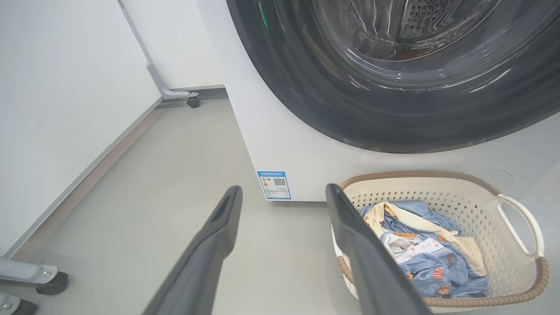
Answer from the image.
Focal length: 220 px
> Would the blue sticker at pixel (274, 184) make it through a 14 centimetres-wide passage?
Yes
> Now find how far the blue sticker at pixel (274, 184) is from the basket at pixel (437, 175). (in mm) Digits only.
302
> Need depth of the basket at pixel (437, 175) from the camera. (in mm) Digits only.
367
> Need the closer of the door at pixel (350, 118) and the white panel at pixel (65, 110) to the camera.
door
